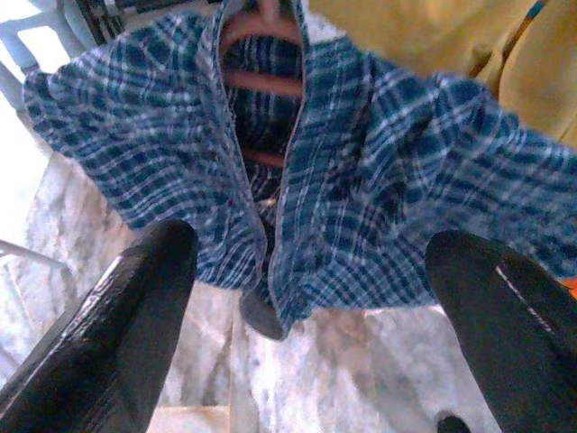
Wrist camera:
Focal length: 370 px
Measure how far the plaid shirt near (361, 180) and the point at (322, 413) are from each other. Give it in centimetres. approx. 70.7 centimetres
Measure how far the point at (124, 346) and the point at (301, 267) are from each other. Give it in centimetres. approx. 23.7 centimetres
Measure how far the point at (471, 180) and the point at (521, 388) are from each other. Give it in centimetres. approx. 13.6 centimetres
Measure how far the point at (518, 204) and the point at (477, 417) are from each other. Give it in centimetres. approx. 75.0 centimetres
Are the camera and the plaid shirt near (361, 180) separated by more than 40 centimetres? no
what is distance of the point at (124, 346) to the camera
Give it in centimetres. approx. 5.9 centimetres
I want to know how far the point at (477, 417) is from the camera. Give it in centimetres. approx. 75.5 centimetres
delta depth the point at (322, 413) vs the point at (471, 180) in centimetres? approx. 57.8 centimetres
